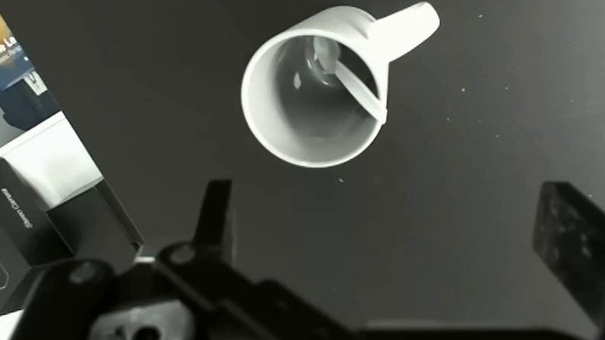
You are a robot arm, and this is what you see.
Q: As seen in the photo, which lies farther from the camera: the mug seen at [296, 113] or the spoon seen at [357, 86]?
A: the mug
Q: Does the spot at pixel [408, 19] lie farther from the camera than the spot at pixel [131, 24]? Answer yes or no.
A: no
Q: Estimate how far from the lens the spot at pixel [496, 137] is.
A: around 44.1cm
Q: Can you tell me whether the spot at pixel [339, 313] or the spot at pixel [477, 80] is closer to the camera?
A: the spot at pixel [477, 80]
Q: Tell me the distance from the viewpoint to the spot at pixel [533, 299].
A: around 49.8cm
